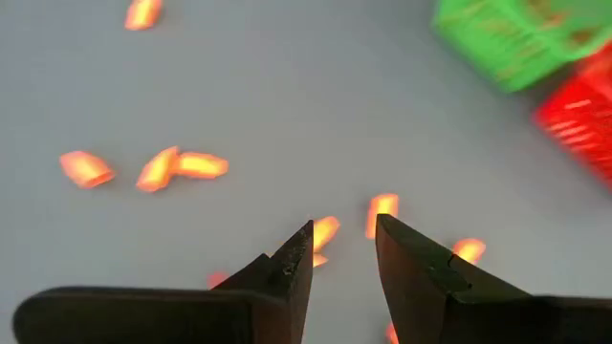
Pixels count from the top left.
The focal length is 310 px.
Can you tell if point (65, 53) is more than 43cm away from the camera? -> no
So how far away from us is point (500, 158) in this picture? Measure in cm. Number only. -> 22.5
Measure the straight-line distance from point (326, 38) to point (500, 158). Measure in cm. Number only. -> 16.0
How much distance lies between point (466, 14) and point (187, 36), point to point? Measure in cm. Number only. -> 20.8
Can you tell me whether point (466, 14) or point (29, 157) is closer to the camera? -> point (29, 157)
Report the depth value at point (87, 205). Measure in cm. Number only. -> 17.0
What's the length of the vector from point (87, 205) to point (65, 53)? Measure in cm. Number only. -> 11.2
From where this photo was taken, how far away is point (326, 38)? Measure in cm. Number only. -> 24.4
